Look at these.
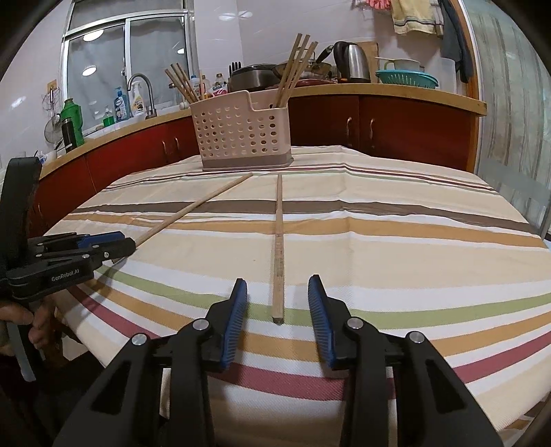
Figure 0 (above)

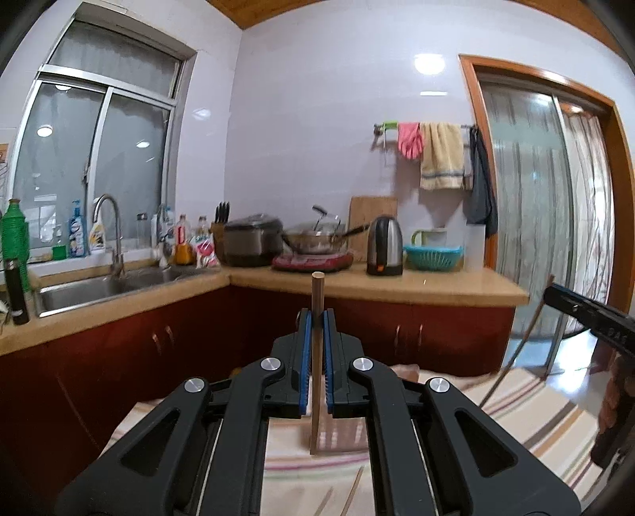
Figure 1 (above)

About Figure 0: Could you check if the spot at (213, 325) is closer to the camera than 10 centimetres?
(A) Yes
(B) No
(A)
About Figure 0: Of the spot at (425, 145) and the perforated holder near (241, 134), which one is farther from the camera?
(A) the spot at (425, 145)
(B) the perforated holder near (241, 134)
(A)
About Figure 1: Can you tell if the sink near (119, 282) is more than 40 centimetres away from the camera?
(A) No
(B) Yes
(B)
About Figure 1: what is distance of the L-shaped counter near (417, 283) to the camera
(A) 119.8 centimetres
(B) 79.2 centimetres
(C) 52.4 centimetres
(B)
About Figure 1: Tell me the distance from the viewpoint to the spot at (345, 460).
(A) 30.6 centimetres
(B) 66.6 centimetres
(A)
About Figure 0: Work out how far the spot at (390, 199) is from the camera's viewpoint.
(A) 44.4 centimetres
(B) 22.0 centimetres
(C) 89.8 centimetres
(B)
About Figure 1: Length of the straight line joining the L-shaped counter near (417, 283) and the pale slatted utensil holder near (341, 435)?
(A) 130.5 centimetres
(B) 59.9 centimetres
(B)
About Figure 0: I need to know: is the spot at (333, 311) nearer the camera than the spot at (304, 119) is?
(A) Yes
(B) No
(A)
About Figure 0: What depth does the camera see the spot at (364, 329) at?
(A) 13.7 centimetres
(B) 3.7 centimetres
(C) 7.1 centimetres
(C)
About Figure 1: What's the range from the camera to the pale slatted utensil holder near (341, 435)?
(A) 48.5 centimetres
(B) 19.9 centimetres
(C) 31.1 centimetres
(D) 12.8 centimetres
(C)
